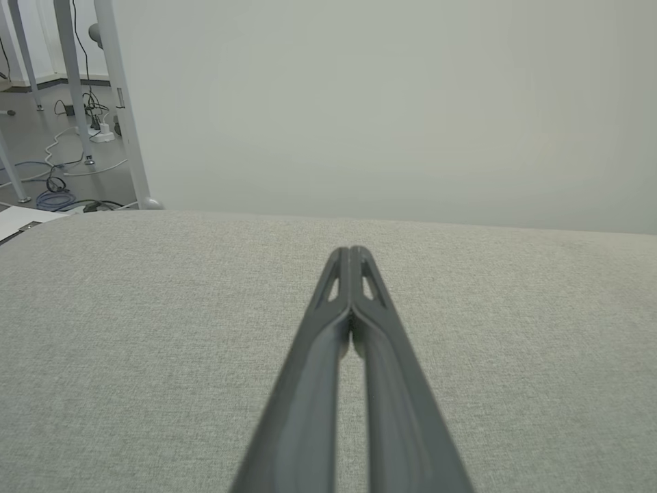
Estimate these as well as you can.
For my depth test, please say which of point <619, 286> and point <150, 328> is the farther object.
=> Point <619, 286>.
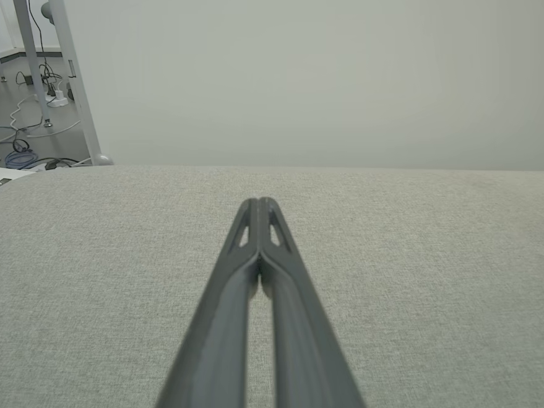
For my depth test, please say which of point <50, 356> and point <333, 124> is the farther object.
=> Point <333, 124>.
